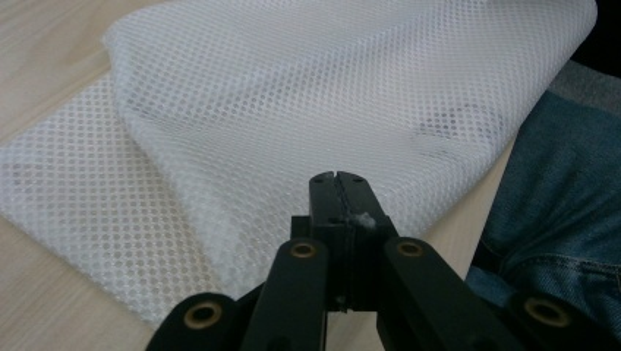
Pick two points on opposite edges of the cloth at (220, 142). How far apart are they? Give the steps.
Actual size ≈ 34.9 cm
Endpoints: (7, 215), (593, 16)
Size in the image = √((593 − 7)² + (215 − 16)²) = 619 px
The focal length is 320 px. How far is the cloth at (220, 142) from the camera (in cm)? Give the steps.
Depth = focal length × actual size / size in the image = 320 × 34.9 / 619 = 18.0 cm
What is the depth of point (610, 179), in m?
0.249
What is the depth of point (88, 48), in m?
0.182
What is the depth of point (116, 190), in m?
0.148
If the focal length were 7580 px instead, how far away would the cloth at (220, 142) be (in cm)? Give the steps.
Depth = focal length × actual size / size in the image = 7580 × 34.9 / 619 = 427.4 cm
